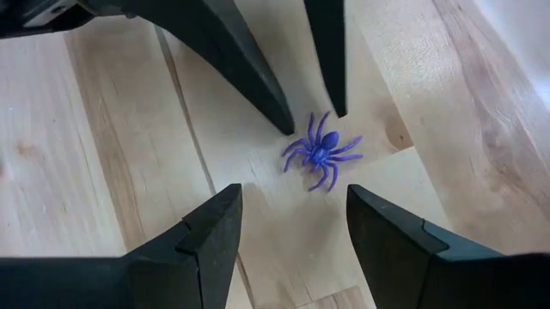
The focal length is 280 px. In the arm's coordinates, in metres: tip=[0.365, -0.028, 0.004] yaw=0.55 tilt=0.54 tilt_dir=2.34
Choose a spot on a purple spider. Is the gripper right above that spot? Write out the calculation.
Purple spider: pixel (322, 154)
Going straight down, the gripper lands at: (299, 199)
Gap right in the picture ≈ 0.010 m
Gap up in the picture ≈ 0.018 m
Picture right, in the arm's axes = (cos(yaw), sin(yaw)) = (cos(0.55), sin(0.55)) = (0.853, 0.523)
Picture up, in the arm's axes = (-sin(yaw), cos(yaw)) = (-0.523, 0.853)
Move = gap right * picture right + gap up * picture up = 0.010 * (0.853, 0.523) + 0.018 * (-0.523, 0.853) = (-0.001, 0.021) m
New position = tip + move = (0.365, -0.028) + (-0.001, 0.021) = (0.364, -0.007) m
Length of the move = sqrt((-0.001)^2 + 0.021^2) = 0.021 m
Lined up (within 0.02 m)? 0.021 >= 0.02, so no
